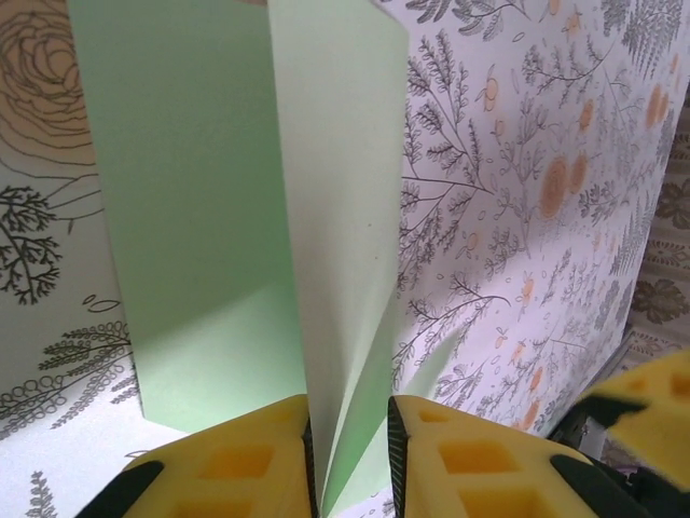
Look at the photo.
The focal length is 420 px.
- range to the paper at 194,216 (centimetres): 10
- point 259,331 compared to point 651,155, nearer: point 259,331
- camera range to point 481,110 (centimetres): 18
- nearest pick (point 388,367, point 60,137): point 60,137
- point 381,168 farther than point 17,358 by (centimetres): 6
